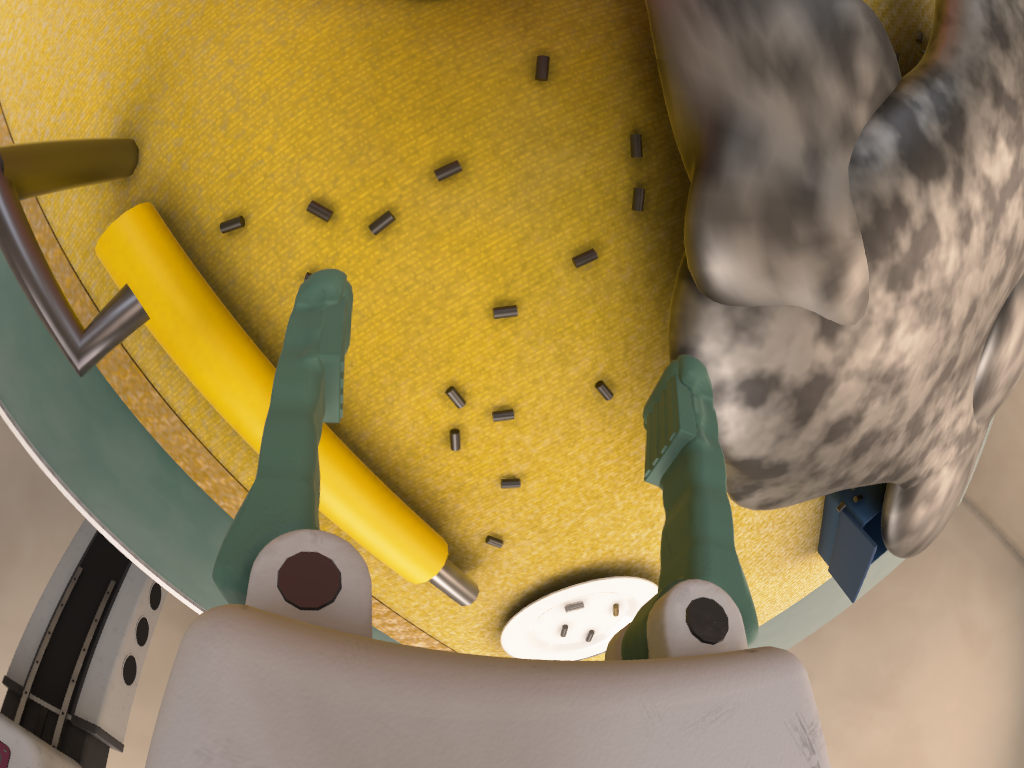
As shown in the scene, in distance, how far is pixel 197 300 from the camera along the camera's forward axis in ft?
0.487

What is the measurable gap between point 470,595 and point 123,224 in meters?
0.289

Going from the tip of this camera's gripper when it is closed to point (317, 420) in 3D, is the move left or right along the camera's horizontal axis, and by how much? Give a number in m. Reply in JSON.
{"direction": "left", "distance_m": 0.042}

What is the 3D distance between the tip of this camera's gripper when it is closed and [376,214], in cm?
9.3

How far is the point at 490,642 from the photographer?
34.6cm

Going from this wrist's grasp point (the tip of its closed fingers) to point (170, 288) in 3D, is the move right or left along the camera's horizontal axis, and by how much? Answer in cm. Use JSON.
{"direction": "left", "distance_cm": 14.4}

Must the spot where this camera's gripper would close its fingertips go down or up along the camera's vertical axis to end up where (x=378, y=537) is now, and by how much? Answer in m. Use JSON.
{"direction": "down", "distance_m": 0.094}

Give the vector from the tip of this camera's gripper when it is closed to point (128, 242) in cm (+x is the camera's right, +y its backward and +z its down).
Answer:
(-16.1, 1.3, -4.8)

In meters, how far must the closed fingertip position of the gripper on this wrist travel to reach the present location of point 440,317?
0.075

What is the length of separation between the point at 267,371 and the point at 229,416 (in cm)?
2.8

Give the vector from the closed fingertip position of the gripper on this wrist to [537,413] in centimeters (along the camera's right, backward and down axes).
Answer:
(1.4, -9.8, 2.8)

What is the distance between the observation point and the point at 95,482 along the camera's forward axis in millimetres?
217

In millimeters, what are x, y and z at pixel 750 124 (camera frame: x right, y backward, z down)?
(85, -117, -92)

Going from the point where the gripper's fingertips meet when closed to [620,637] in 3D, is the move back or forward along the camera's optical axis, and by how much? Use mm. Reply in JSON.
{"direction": "back", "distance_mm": 62}

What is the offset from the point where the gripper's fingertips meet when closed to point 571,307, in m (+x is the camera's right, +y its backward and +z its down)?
(0.030, -0.072, -0.026)

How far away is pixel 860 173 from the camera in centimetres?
11.7

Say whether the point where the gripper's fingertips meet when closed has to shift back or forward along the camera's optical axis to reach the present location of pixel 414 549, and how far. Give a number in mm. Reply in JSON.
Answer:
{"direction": "forward", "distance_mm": 90}

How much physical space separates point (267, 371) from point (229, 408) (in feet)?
0.082

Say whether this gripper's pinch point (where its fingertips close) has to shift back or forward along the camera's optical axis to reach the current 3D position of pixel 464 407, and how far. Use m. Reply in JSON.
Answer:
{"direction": "forward", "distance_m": 0.089}

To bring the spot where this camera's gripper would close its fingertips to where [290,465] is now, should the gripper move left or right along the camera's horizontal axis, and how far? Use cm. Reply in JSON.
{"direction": "left", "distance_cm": 3.9}
